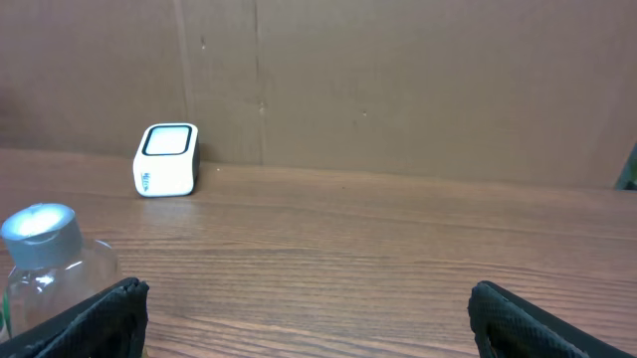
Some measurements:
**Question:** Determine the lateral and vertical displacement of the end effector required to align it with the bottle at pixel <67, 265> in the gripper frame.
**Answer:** left 139 mm / down 47 mm

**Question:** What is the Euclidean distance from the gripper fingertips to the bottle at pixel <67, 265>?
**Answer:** around 162 mm

